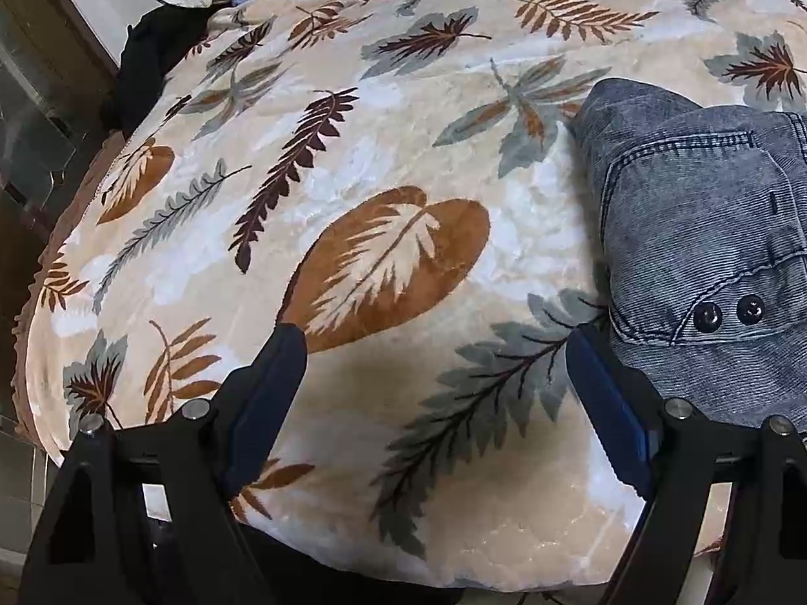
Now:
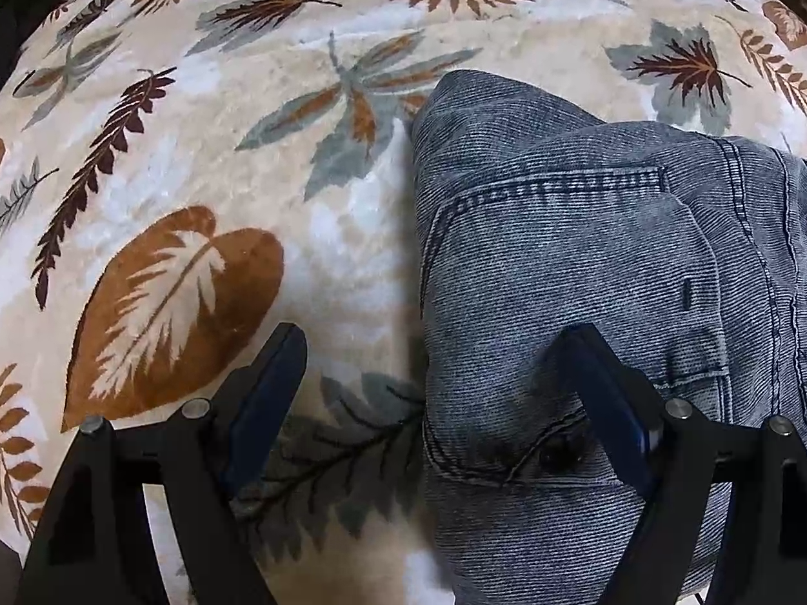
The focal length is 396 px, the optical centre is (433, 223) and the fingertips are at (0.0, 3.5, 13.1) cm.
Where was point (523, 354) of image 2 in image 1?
[676, 245]
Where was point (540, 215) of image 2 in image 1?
[675, 162]
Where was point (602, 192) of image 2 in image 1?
[712, 148]
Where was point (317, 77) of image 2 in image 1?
[488, 92]
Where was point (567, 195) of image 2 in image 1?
[691, 149]
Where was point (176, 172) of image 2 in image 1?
[380, 163]
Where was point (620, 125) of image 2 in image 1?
[718, 108]
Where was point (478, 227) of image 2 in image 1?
[638, 171]
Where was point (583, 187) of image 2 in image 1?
[700, 145]
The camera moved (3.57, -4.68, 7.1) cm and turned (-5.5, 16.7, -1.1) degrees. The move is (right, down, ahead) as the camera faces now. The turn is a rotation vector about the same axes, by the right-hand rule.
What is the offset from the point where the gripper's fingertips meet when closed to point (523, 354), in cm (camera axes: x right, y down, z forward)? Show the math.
In image 1: (676, 245)
Lens distortion: significant, but it mostly cancels in the depth
With the camera's turn undone = (676, 245) rotated by (5.5, -16.7, 1.1) degrees = (538, 209)
Parallax in y = 209 - 354 = -145 px
Pixels from centre = 209 - 223 = -14 px
Depth = (focal length * move down - pixels from centre * move ahead) / parallax = (396 * (-4.68) - (-14) * 7.1) / (-145) = (-1853.28 - (-99.4)) / (-145) = -1753.88 / (-145) = 12.1 cm
Right of the camera: about 2.9 cm
Down from the camera: about 4.2 cm
Offset = (right, down, depth) - fingertips = (2.9, 4.2, 12.1) - (0.0, 3.5, 13.1) = (2.9, 0.7, -1.0) cm
Between the fingers? maybe
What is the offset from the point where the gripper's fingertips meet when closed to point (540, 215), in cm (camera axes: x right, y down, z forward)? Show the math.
In image 1: (675, 162)
Lens distortion: too large to triangulate
Depth by eye: about 13.6 cm
Right of the camera = (x - centre x) * depth / focal length = (540 - 433) * 13.6 / 396 = 3.7 cm
Down from the camera = (y - centre y) * depth / focal length = (215 - 223) * 13.6 / 396 = -0.3 cm
Offset = (right, down, depth) - fingertips = (3.7, -0.3, 13.6) - (0.0, 3.5, 13.1) = (3.7, -3.8, 0.5) cm
Between the fingers? no
